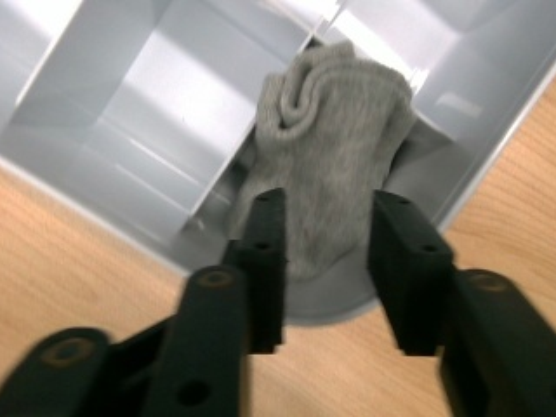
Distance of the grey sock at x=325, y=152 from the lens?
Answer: 13.5 centimetres
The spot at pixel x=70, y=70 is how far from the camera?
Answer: 13.1 centimetres
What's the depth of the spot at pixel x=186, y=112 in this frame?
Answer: 17.2 centimetres
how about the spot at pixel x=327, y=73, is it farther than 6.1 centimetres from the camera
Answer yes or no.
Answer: yes
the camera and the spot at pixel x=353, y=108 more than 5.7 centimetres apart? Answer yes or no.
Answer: yes
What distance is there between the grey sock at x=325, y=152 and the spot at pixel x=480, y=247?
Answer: 11.2 centimetres
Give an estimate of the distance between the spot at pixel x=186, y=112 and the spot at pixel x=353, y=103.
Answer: 8.0 centimetres
